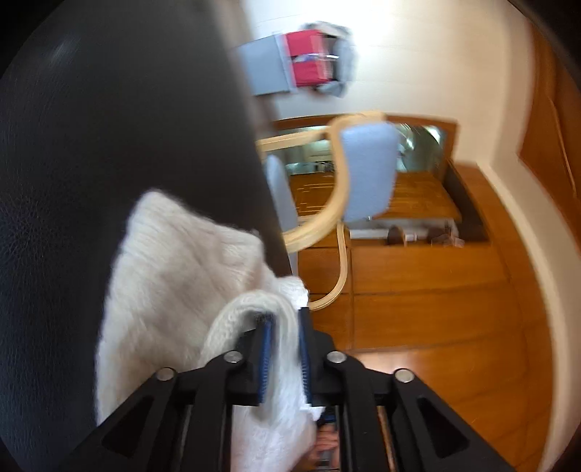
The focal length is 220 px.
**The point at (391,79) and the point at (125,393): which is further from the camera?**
The point at (391,79).

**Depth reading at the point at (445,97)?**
1.4 m.

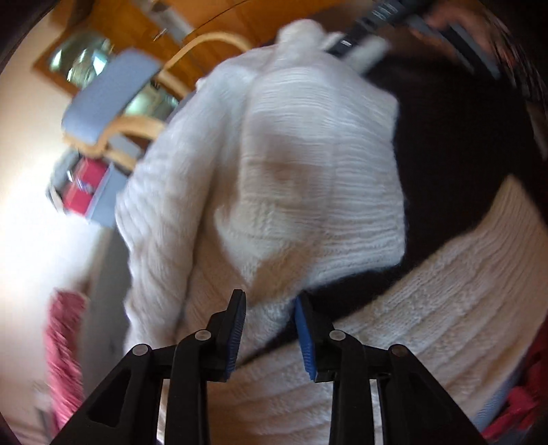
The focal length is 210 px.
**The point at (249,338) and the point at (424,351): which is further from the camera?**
The point at (249,338).

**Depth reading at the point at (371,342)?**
0.1 m.

